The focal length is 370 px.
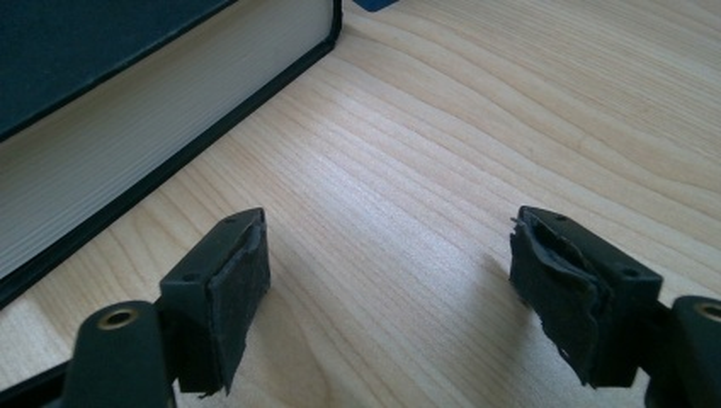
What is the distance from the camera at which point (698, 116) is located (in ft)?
0.454

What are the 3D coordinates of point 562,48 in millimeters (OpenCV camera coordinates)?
(87, -67, 157)

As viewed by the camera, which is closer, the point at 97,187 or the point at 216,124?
the point at 97,187

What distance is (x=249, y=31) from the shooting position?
0.399 feet

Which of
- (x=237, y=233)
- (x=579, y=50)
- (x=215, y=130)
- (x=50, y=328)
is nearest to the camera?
(x=237, y=233)

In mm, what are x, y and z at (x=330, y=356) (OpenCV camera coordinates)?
(-7, 39, 95)

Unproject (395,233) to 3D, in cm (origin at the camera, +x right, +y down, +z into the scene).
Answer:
(1.1, 0.9, 11.3)

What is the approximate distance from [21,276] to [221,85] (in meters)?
0.079

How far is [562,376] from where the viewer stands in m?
0.093

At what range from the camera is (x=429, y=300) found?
103 mm

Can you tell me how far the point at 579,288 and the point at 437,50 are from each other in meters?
0.122

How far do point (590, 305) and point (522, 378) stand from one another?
41 millimetres

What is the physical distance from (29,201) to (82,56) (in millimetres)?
39

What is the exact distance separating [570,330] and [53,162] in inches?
4.92

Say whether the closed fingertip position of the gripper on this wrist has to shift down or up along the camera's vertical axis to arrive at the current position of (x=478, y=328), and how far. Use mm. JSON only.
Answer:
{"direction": "down", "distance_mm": 27}

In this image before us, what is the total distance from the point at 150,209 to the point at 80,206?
1.8 centimetres

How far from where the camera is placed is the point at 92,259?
0.107m

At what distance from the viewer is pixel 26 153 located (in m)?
0.088

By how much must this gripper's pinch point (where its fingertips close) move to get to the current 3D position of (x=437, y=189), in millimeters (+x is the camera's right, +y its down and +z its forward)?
(17, -11, 9)

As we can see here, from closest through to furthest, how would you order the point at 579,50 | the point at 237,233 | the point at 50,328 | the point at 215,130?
the point at 237,233 → the point at 50,328 → the point at 215,130 → the point at 579,50

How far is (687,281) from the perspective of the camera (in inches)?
4.18

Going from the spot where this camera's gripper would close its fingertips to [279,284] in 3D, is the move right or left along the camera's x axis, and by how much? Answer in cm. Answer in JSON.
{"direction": "left", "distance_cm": 3.1}

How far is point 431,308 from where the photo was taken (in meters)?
0.101

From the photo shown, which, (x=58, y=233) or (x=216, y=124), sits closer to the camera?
(x=58, y=233)

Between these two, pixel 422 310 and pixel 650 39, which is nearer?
pixel 422 310

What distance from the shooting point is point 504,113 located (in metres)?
0.138

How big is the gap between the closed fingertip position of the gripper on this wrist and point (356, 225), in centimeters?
1.0
